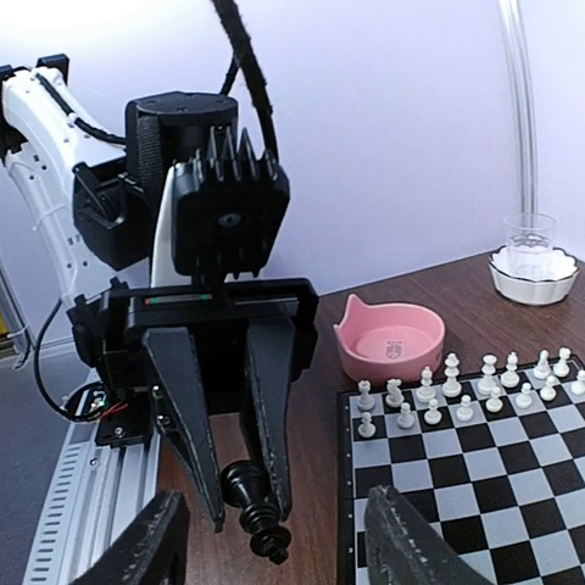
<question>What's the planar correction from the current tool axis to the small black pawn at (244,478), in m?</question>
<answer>To center the small black pawn at (244,478) on the tool axis, the gripper moves 0.011 m to the left and 0.030 m down.</answer>
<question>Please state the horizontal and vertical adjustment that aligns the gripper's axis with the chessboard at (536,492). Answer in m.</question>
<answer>To line the gripper up with the chessboard at (536,492) in its own frame, it should move 0.204 m to the right and 0.157 m down.</answer>
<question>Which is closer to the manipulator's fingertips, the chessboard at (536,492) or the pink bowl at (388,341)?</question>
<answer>The jaws are nearer to one of the chessboard and the pink bowl, namely the chessboard.</answer>
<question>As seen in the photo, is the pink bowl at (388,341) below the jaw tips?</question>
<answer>No.</answer>
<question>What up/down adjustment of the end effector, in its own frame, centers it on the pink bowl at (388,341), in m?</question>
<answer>The up/down move of the end effector in its own frame that lines it up with the pink bowl at (388,341) is 0.170 m down.</answer>
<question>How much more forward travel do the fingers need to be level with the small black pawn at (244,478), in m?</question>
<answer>Along the gripper's pointing direction, the small black pawn at (244,478) lies ahead of the fingertips by 0.036 m.</answer>
